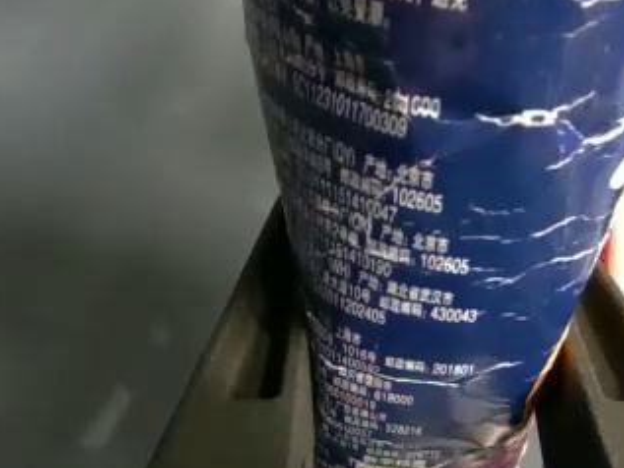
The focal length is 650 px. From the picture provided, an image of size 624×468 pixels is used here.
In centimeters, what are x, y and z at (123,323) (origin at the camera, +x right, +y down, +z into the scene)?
(-5.9, 2.8, 20.8)

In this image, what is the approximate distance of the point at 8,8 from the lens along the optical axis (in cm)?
30.2

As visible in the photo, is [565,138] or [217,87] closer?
[565,138]

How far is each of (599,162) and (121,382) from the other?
0.17 metres

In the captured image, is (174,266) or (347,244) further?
(174,266)

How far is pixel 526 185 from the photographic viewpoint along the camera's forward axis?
0.07m

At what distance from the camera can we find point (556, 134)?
0.06 m

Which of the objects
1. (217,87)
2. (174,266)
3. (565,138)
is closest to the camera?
(565,138)

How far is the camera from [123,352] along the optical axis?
0.20m

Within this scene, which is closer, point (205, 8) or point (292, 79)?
point (292, 79)

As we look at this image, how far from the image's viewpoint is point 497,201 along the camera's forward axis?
66 millimetres

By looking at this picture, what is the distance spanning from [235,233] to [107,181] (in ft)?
0.17

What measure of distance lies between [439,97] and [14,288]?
0.19 meters

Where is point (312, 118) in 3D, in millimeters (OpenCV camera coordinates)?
(0, -12, 68)

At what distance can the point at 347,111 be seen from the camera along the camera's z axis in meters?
0.06

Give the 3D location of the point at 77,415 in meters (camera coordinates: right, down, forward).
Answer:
(-0.066, 0.051, 0.188)

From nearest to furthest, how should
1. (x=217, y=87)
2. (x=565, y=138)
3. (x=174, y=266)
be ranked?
(x=565, y=138), (x=174, y=266), (x=217, y=87)

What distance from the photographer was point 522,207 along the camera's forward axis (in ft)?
0.22

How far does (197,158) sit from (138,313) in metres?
0.07

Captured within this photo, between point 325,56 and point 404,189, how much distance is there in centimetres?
1.6

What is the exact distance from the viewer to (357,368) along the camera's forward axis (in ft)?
0.29

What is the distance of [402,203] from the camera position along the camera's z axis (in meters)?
0.07
